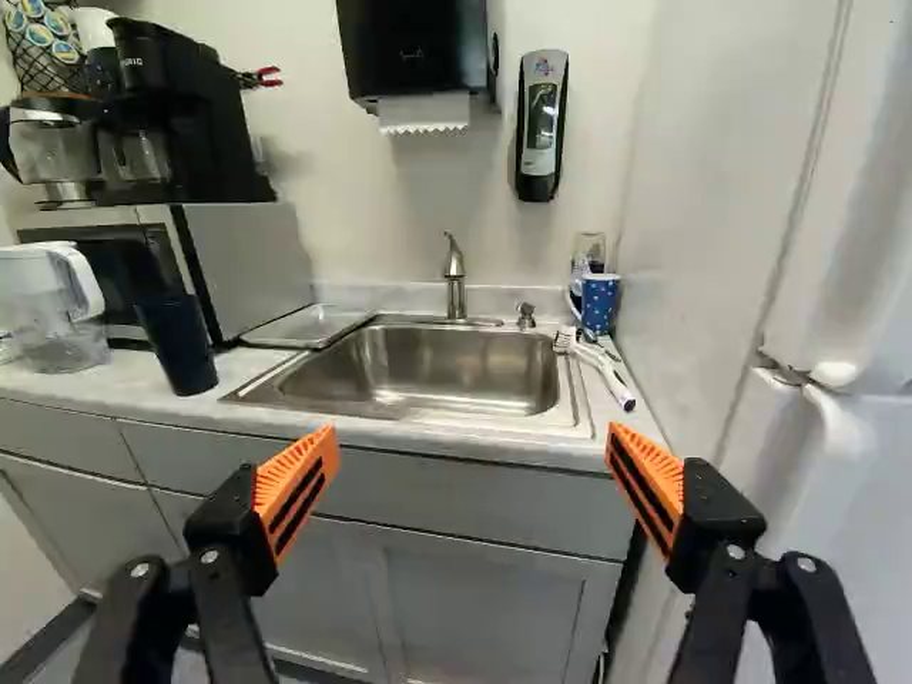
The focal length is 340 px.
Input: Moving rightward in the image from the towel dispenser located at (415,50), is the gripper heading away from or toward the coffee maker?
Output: Away from.
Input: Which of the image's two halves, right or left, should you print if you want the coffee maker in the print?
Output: Left.
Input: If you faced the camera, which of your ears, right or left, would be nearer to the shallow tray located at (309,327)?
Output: Right.
